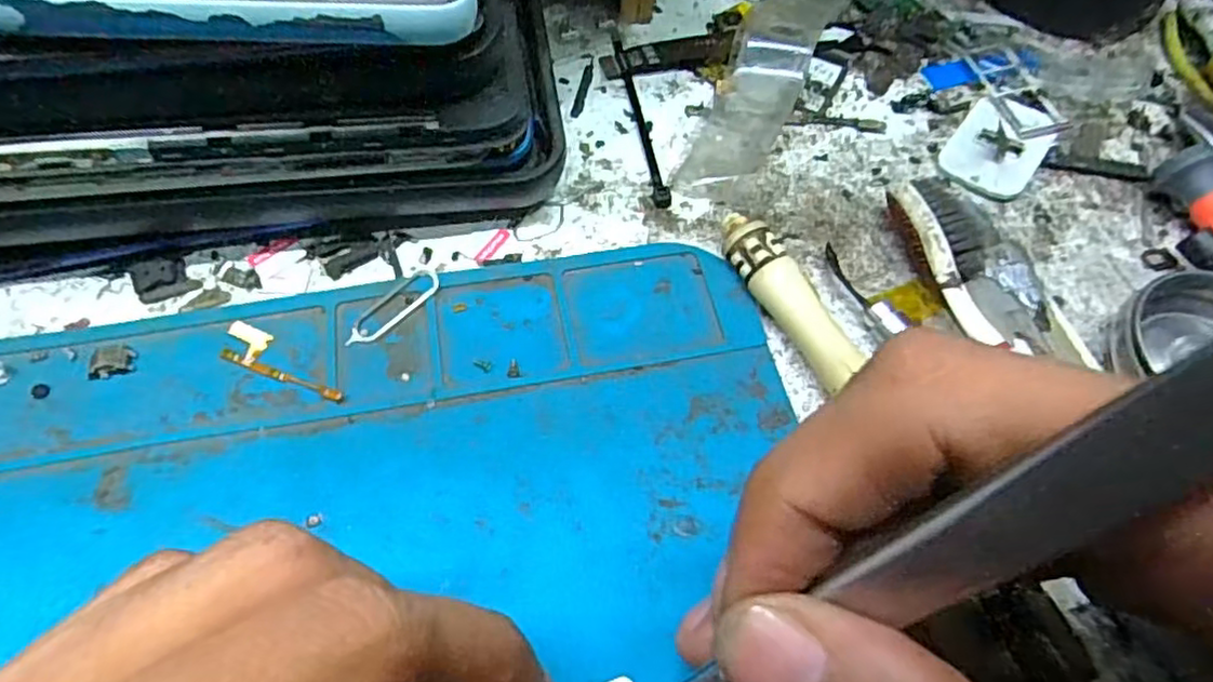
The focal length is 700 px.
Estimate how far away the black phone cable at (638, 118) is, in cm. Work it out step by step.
Edge pixels: (615, 27), (664, 208)
True size ≈ 5.6 cm
Size in the image = √((664 − 615)² + (208 − 27)²) = 188 px
Distance from the camera = focal length × true size ÷ size in the image = 700 × 5.6 ÷ 188 = 20.9 cm
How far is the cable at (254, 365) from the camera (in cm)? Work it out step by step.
Edge pixels: (225, 348), (343, 401)
True size ≈ 3.0 cm
Size in the image = √((343 − 225)² + (401 − 348)²) = 129 px
Distance from the camera = focal length × true size ÷ size in the image = 700 × 3.0 ÷ 129 = 16.3 cm
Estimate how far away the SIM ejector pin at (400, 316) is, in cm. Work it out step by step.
Edge pixels: (346, 346), (437, 272)
True size ≈ 2.8 cm
Size in the image = √((437 − 346)² + (346 − 272)²) = 117 px
Distance from the camera = focal length × true size ÷ size in the image = 700 × 2.8 ÷ 117 = 16.8 cm
